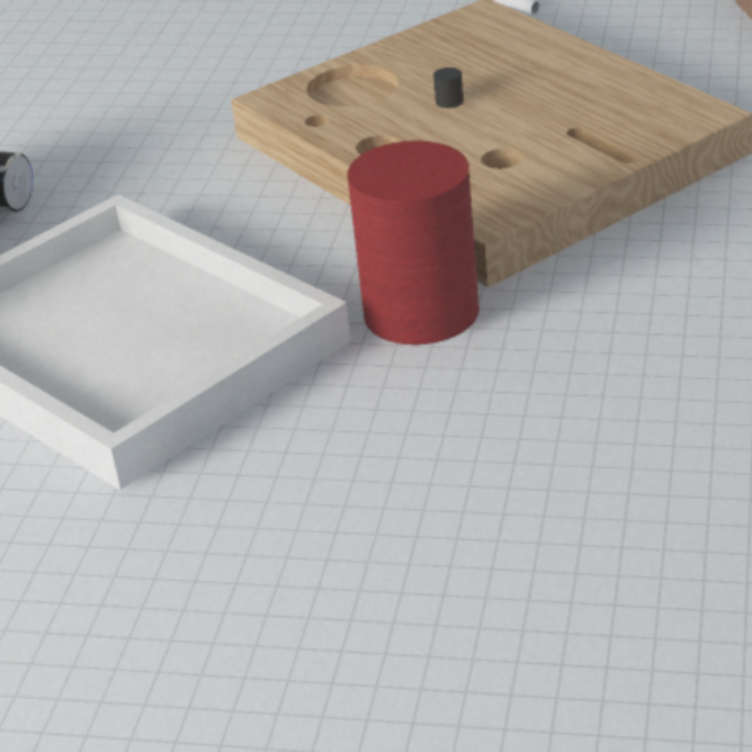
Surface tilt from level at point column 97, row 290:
0 degrees
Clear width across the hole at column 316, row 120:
0.4 inches
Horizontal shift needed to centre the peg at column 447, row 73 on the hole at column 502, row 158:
2.4 inches
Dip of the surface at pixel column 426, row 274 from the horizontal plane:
90 degrees
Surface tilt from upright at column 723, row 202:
90 degrees
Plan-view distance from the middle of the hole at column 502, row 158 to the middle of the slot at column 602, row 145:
1.7 inches
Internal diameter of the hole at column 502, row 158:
0.7 inches
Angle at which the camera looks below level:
35 degrees
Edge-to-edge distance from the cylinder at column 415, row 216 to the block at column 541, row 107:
0.3 inches
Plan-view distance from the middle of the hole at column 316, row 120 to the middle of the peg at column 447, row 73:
2.4 inches
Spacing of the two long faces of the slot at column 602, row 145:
0.3 inches
